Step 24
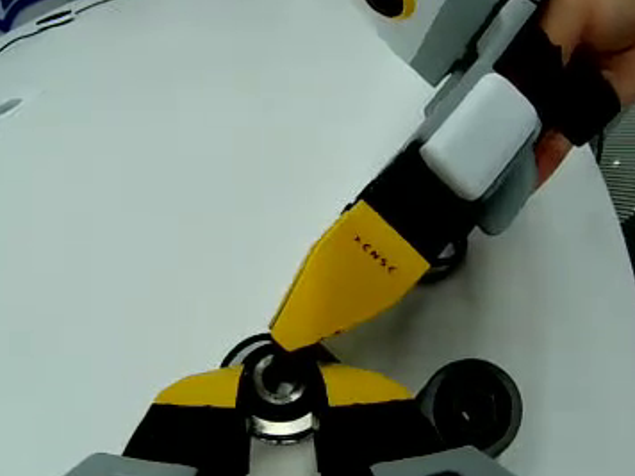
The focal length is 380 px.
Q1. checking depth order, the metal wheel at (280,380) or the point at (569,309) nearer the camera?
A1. the metal wheel at (280,380)

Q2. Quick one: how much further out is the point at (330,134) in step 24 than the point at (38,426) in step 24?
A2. 14.6cm

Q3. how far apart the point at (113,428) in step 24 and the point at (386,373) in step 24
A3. 11.4cm

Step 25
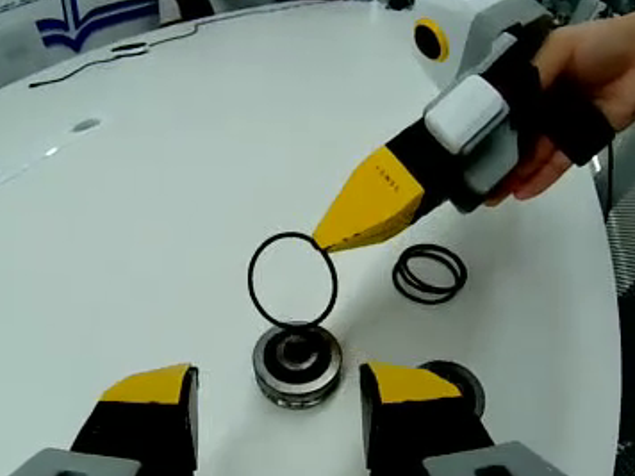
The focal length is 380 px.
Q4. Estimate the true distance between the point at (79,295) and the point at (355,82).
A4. 46.2cm

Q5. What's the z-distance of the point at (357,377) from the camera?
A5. 18.4cm

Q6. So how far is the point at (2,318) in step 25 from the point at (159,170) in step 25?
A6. 20.1cm

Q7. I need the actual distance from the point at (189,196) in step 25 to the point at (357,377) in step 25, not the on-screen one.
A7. 20.1cm

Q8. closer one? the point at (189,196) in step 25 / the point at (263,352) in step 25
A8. the point at (263,352) in step 25

